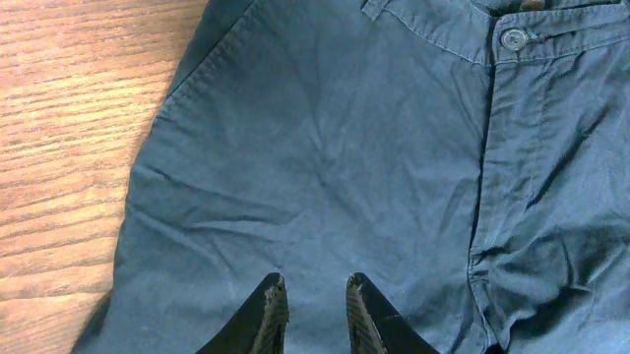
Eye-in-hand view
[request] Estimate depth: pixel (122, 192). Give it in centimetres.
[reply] 20.8
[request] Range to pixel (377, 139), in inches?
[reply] 9.5
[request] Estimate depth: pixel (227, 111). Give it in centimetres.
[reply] 21.8
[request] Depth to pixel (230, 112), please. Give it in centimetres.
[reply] 21.9
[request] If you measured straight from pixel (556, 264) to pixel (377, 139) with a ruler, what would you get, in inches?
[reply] 7.3
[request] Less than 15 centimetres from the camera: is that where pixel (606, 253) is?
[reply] no
